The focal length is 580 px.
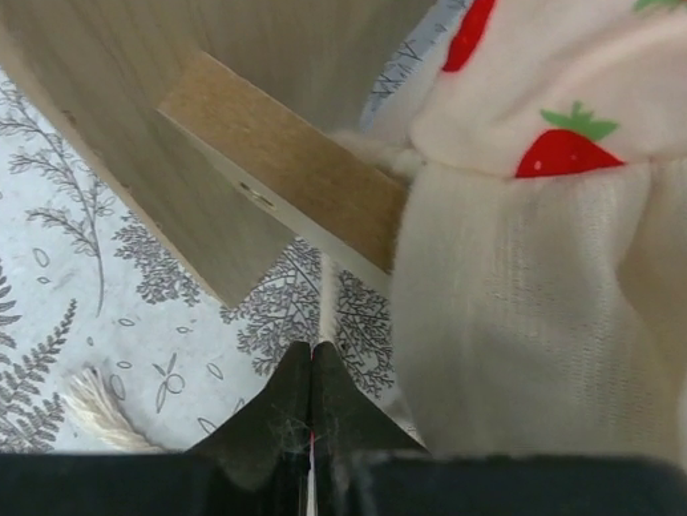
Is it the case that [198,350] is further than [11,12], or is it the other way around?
[198,350]

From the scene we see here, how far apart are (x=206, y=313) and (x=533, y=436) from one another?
15.3 cm

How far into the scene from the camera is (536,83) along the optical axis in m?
0.078

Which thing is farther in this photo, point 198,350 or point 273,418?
point 198,350

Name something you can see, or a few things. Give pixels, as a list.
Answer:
- thin white cord [326,291]

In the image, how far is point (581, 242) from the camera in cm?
7.5

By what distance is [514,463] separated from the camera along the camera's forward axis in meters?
0.033

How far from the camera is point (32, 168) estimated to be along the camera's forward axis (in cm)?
22.5

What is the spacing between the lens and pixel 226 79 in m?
0.094

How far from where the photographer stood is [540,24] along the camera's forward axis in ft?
0.248

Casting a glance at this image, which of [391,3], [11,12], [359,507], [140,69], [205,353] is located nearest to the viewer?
[359,507]

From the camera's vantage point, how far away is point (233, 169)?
0.321ft

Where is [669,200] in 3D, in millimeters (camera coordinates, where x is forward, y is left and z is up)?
(74, -41, 7)

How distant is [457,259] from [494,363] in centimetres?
1.5

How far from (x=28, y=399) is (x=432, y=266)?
17.9 cm

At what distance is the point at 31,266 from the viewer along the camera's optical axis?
21.3 cm

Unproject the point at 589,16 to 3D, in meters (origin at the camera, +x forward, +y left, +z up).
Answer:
(0.073, -0.030, 0.030)
